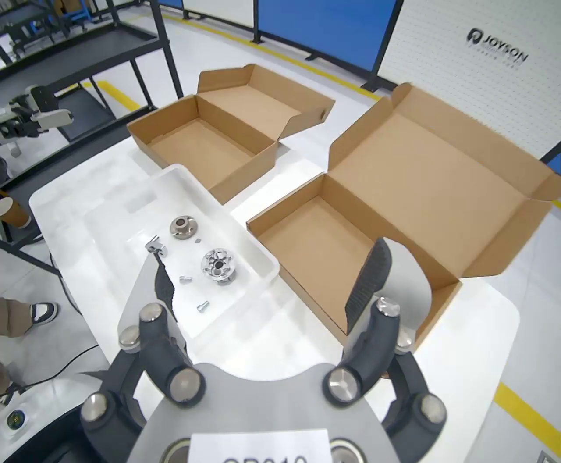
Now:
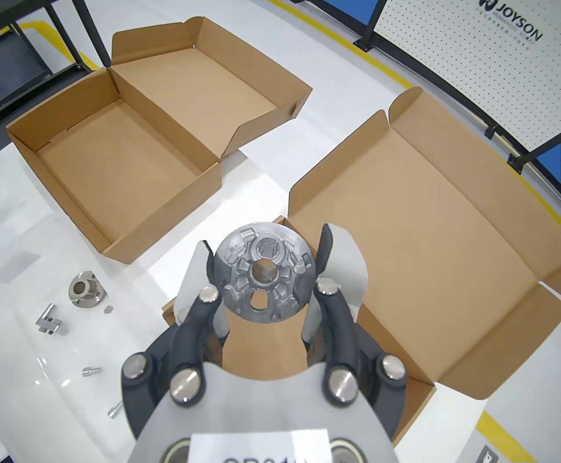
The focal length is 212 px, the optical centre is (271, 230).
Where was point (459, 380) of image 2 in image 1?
[479, 271]
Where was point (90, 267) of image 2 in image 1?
[186, 212]
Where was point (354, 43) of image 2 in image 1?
[361, 86]
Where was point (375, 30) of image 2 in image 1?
[378, 74]
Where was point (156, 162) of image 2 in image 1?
[227, 152]
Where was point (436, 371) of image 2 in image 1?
[459, 269]
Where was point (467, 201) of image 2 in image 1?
[458, 151]
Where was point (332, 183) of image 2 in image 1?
[356, 148]
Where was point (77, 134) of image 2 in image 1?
[171, 137]
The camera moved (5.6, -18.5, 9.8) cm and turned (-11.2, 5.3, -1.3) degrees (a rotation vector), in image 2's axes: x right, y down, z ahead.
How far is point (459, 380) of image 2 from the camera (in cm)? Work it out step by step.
In image 1: (479, 271)
Lens distortion: too large to triangulate
Depth ≈ 25.0 cm
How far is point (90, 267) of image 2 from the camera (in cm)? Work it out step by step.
In image 1: (186, 212)
Lens distortion: small
With the camera's turn undone = (186, 212) rotated by (11.2, -5.3, 1.3) degrees = (159, 165)
Shift in y = 165 - 267 = -102 px
Pixels from centre = 165 - 230 = -65 px
Depth = (focal length × move down - pixels from centre × move ahead) / shift = (212 × (-18.5) - (-65) × 9.8) / (-102) = (-3922 - (-637)) / (-102) = -3285 / (-102) = 32.2 cm
